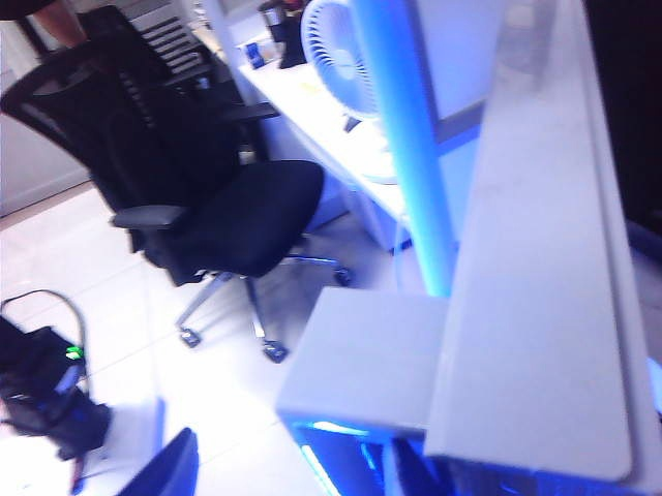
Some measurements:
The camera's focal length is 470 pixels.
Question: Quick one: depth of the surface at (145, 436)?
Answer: The surface at (145, 436) sits about 49.1 cm away.

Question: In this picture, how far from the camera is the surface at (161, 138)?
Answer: 130.3 cm or so.

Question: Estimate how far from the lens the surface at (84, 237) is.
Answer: Looks like 235.5 cm.

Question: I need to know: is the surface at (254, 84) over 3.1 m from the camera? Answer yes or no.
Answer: No

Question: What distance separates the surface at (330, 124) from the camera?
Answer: Around 92.0 cm.

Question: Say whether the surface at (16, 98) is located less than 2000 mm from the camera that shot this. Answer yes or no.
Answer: Yes

